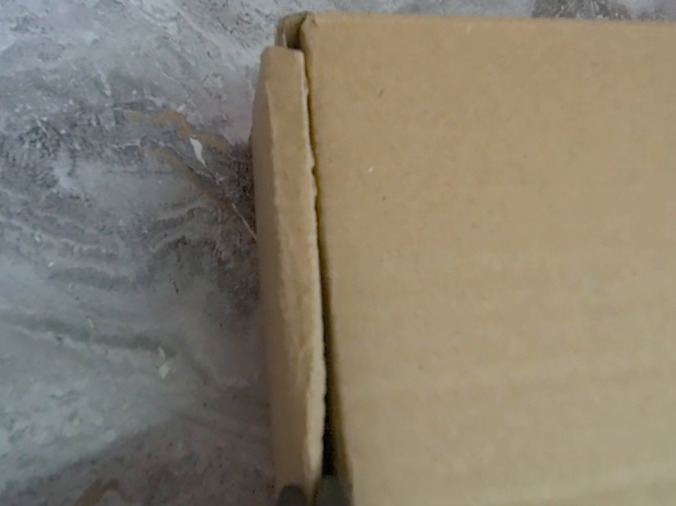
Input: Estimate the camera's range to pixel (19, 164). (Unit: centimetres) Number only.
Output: 12.1
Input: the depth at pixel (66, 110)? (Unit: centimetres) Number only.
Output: 12.8
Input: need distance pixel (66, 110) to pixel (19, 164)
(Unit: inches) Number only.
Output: 0.7
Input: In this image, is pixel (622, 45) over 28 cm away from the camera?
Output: no
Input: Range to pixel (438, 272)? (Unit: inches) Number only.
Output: 4.5
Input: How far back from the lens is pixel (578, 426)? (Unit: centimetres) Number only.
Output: 11.4
